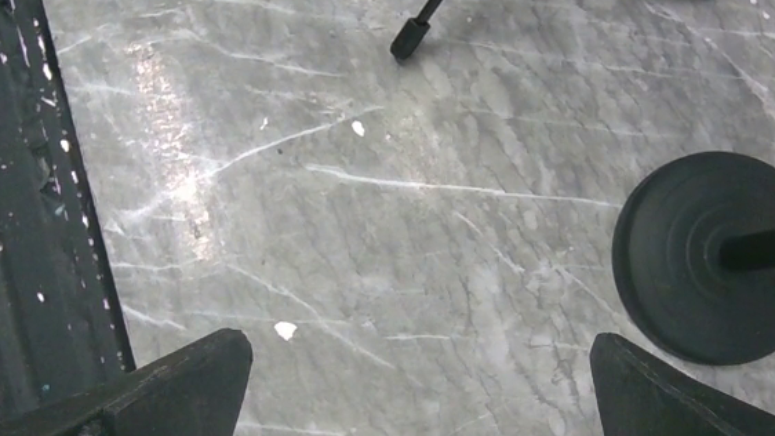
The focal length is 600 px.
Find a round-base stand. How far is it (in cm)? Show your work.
Position in the image: (717, 315)
Edges: (698, 153), (736, 363)
Size in pixels = √((736 − 698)² + (363 − 153)²) = 213 px
Real size ≈ 10.8 cm
Depth = focal length × real size / size in pixels = 600 × 10.8 / 213 = 30.4 cm
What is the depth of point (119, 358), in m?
0.284
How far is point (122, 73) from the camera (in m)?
0.294
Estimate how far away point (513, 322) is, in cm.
30.1
